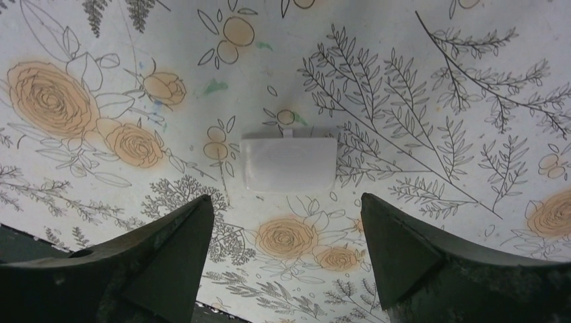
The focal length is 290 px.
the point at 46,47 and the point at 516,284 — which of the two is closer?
the point at 516,284

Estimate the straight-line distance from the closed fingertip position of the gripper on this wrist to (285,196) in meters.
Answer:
0.022

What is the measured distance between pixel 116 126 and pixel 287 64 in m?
0.093

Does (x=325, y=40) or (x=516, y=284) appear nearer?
(x=516, y=284)

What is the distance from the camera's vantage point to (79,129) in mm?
148

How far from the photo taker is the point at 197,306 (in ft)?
0.798

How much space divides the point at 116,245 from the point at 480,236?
204 mm

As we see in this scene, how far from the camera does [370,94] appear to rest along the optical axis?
0.134 m

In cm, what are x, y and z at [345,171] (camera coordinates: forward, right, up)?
(15.9, 3.1, -0.4)

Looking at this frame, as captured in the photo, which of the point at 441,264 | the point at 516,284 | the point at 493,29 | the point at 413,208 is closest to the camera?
the point at 516,284

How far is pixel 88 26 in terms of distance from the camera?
11.9 cm

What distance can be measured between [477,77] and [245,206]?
0.136 m

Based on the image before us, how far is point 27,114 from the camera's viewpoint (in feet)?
0.470

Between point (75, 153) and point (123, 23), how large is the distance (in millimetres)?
80

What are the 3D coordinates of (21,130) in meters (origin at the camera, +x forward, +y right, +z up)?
(0.149, -0.138, 0.018)

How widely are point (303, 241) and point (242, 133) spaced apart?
88mm

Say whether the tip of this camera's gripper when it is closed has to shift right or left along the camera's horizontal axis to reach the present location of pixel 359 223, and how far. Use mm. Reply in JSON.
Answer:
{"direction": "right", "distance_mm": 45}

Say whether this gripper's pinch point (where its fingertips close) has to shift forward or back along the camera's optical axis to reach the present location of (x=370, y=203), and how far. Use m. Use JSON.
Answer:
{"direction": "back", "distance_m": 0.019}

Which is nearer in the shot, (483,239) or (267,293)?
(483,239)

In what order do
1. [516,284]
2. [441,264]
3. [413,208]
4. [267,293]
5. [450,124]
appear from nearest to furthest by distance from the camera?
[516,284], [441,264], [450,124], [413,208], [267,293]

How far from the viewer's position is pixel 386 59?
125 mm

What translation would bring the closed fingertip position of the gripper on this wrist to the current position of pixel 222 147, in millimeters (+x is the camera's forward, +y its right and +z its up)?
(3, -33, 28)

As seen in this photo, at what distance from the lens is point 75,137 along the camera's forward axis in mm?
151

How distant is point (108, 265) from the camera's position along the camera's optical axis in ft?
0.209

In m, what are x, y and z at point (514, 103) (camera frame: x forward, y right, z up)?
(0.135, 0.106, 0.028)

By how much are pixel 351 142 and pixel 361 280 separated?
0.122 m

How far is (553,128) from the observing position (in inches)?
5.57
